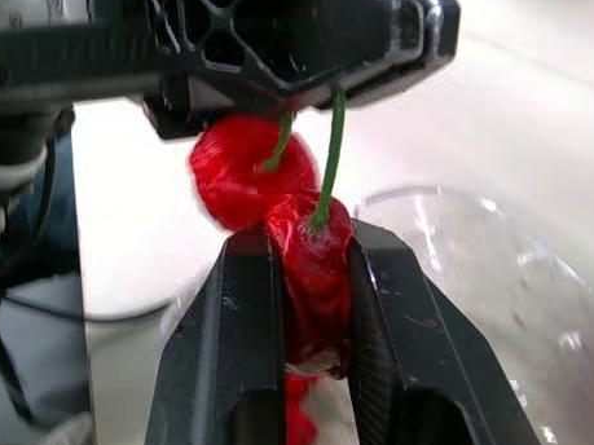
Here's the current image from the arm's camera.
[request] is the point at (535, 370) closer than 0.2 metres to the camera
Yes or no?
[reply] No
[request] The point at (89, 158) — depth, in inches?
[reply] 20.1 inches, roughly.
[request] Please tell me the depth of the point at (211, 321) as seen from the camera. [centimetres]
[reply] I'd estimate 6.5 centimetres.
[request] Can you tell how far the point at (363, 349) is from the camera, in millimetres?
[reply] 72 millimetres, roughly.
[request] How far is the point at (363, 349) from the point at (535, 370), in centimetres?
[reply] I get 19.9 centimetres.
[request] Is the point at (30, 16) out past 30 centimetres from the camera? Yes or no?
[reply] No
